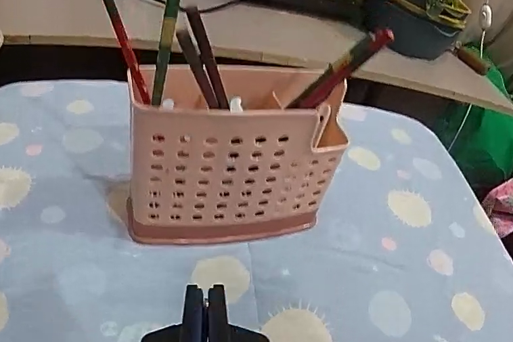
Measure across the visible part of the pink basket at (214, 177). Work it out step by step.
True size: about 15.7 cm
Opposite edges: (237, 240), (238, 66)
Size in pixels = sqrt((238 - 237)^2 + (240 - 66)^2) = 174 px
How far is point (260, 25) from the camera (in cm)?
70.1
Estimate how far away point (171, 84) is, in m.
0.33
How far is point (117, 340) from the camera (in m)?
0.30
